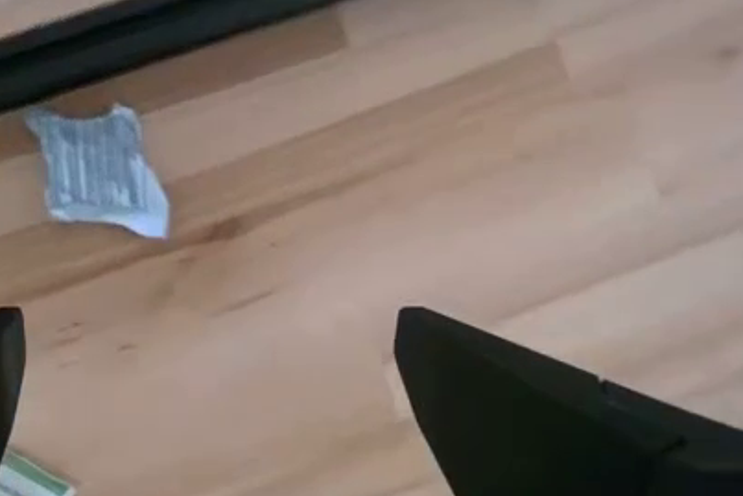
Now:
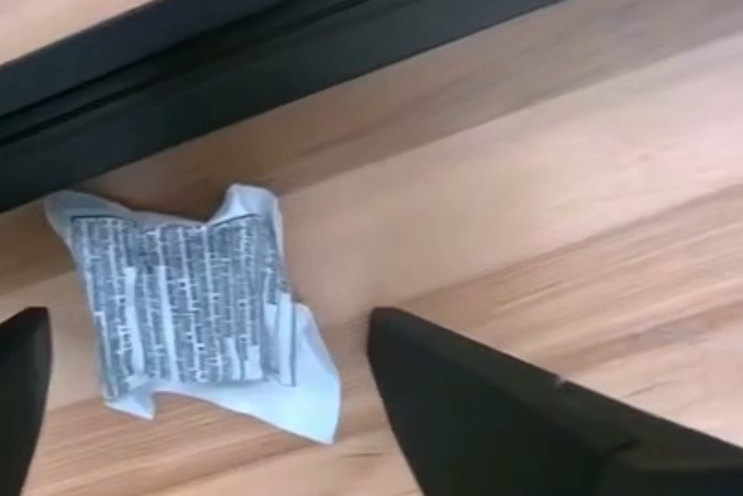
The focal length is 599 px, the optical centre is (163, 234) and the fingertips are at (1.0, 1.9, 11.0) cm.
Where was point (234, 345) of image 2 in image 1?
[115, 185]
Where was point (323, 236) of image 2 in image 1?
[162, 134]
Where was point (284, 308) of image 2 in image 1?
[140, 166]
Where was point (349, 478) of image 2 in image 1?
[178, 273]
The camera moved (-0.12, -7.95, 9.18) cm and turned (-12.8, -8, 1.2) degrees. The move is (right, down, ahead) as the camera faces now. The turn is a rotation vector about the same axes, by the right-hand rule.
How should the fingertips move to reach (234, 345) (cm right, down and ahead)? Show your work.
In image 1: (115, 185)
Lens distortion: small
Without the rotation = (115, 185) rotated by (12.8, 8, -1.2) degrees = (196, 46)
Shift in y = 46 - 345 = -299 px
Pixels from centre = 46 - 234 = -188 px
Depth = (focal length × move down - pixels from centre × move ahead) / shift = (599 × (-7.95) - (-188) × 9.18) / (-299) = (-4762.05 - (-1725.84)) / (-299) = -3036.21 / (-299) = 10.2 cm
Right of the camera = (x - centre x) × depth / focal length = (234 - 163) × 10.2 / 599 = 1.2 cm
Down from the camera = (y - centre y) × depth / focal length = (345 - 234) × 10.2 / 599 = 1.9 cm
Offset = (right, down, depth) - fingertips = (1.2, 1.9, 10.2) - (1.0, 1.9, 11.0) = (0.2, 0.0, -0.8) cm
Would the fingertips close on that exact spot? yes
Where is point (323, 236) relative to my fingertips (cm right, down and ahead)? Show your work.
In image 1: (162, 134)
Lens distortion: small
Without the rotation = (162, 134) rotated by (12.8, 8, -1.2) degrees = (246, -14)
Shift in y = -14 - 236 = -250 px
Pixels from centre = -14 - 234 = -248 px
Depth = (focal length × move down - pixels from centre × move ahead) / shift = (599 × (-7.95) - (-248) × 9.18) / (-250) = (-4762.05 - (-2276.64)) / (-250) = -2485.41 / (-250) = 9.9 cm
Right of the camera = (x - centre x) × depth / focal length = (323 - 163) × 9.9 / 599 = 2.6 cm
Down from the camera = (y - centre y) × depth / focal length = (236 - 234) × 9.9 / 599 = 0.0 cm
Offset = (right, down, depth) - fingertips = (2.6, 0.0, 9.9) - (1.0, 1.9, 11.0) = (1.6, -1.9, -1.1) cm
Would the fingertips close on that exact spot? no
